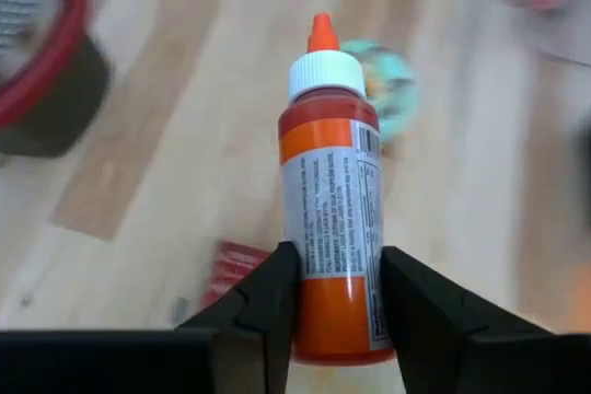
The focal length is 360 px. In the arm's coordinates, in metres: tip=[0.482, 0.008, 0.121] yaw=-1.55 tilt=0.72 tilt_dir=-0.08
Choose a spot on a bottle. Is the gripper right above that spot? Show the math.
Bottle: at (328, 208)
Where the gripper would land: (339, 259)
Error right in the image ≈ -0.005 m
Error up in the image ≈ 0.011 m
Image right, in the arm's axes = (cos(yaw), sin(yaw)) = (cos(-1.55), sin(-1.55)) = (0.021, -1.000)
Image up, in the arm's axes = (-sin(yaw), cos(yaw)) = (1.000, 0.021)
Move = error right · image right + error up · image up = -0.005 · (0.021, -1.000) + 0.011 · (1.000, 0.021) = (0.011, 0.005) m
Goal = tip + move = (0.482, 0.008) + (0.011, 0.005) = (0.493, 0.013) m
Distance to move = √(0.011² + 0.005²) = 0.012 m
Lined up (within 0.02 m)? 0.012 < 0.02, so yes
